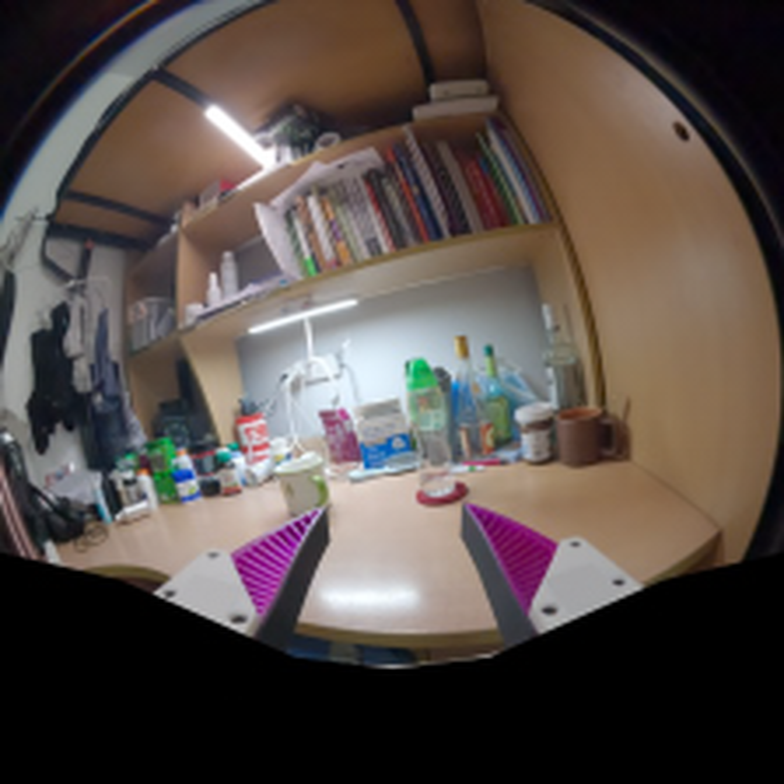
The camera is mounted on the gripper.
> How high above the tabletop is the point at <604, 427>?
5.8 cm
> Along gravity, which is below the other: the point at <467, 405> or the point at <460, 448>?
The point at <460, 448>
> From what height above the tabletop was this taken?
22.2 cm
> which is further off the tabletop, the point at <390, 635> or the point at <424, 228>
The point at <424, 228>
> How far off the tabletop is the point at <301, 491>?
5.0 cm
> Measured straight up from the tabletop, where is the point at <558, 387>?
13.3 cm
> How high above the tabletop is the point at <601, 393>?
11.1 cm
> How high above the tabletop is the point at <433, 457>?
7.7 cm
